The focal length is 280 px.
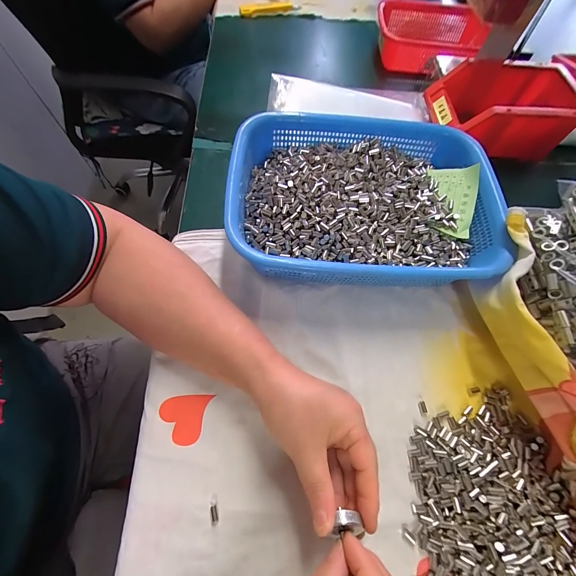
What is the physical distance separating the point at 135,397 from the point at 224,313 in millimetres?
250

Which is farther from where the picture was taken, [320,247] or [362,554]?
[320,247]

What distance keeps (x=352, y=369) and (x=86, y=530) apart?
0.38 metres

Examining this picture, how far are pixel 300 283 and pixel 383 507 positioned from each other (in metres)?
0.22

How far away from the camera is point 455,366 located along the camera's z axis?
295 millimetres

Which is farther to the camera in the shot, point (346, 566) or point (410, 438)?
point (410, 438)

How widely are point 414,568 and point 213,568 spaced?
158 millimetres

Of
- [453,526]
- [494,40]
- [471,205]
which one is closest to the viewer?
[453,526]

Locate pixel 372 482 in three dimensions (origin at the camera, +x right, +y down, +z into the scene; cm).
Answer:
(5.9, 13.5, 19.5)

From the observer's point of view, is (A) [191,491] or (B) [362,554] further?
(A) [191,491]

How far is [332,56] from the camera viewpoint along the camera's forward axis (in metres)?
0.64

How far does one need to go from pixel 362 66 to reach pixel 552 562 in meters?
0.91

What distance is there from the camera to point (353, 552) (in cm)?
17.5

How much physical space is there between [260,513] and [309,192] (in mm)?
302

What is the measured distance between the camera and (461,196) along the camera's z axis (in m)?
0.32

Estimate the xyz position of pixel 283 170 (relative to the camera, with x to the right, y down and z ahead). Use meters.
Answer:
(-0.005, -0.136, 0.323)

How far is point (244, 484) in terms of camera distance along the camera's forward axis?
240 millimetres

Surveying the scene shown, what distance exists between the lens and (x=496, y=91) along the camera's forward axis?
1.396 ft

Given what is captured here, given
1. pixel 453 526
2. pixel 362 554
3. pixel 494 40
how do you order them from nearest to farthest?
1. pixel 362 554
2. pixel 453 526
3. pixel 494 40

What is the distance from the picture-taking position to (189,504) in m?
0.23

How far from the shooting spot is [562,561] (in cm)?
21.8

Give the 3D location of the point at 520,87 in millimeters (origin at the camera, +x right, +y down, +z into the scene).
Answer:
(350, -303, 423)

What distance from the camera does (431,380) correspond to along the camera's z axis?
288 millimetres
